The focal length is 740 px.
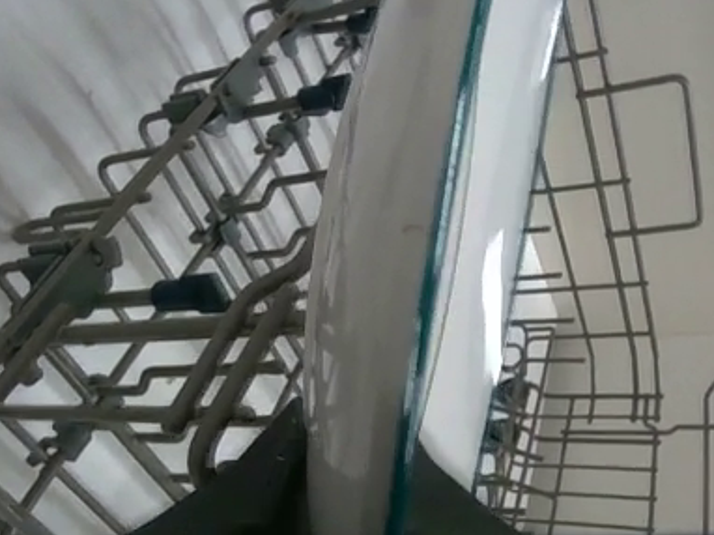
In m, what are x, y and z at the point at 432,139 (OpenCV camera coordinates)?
(0.009, -0.015, 0.086)

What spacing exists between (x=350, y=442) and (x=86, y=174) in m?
0.259

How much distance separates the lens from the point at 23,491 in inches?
10.66

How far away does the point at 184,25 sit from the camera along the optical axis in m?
0.370

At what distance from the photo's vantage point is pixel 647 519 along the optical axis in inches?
32.26

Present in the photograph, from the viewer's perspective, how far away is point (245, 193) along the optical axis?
1.259 ft

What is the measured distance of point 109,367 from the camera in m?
0.310

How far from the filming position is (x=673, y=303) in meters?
0.909

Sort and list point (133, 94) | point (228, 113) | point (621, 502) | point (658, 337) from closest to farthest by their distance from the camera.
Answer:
point (228, 113) < point (133, 94) < point (621, 502) < point (658, 337)

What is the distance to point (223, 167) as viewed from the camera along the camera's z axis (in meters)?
0.386

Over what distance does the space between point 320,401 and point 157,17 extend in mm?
309

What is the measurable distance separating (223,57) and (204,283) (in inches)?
8.79

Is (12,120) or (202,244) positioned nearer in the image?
(12,120)

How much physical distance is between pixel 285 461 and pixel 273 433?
0.014m

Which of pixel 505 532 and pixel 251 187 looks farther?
pixel 251 187

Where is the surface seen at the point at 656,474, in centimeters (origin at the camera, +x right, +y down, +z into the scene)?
(35.5, 24.5, 85.2)

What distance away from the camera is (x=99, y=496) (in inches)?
11.93

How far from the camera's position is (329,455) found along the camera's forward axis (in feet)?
0.283

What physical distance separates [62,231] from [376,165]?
0.227 meters

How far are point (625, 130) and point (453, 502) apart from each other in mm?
732

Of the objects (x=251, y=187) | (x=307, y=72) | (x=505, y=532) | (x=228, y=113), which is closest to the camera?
(x=505, y=532)

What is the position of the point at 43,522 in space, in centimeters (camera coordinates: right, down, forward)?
(-12.0, 9.7, 27.7)
